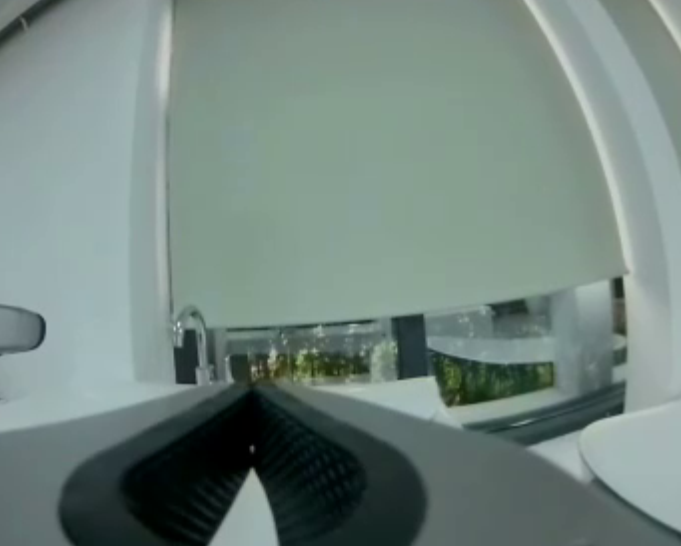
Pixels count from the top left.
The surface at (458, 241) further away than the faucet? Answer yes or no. yes
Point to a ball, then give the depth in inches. No ball in view, so I can't say.
